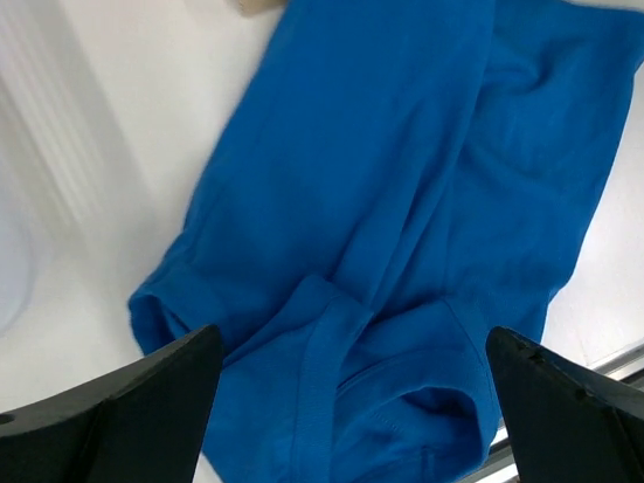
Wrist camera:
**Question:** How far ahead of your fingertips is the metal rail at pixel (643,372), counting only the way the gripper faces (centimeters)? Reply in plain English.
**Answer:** Projected onto the approach axis, the distance from the fingertips to the metal rail at pixel (643,372) comes to 8.4 cm.

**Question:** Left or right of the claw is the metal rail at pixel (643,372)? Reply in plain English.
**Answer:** The metal rail at pixel (643,372) lies to the gripper's right.

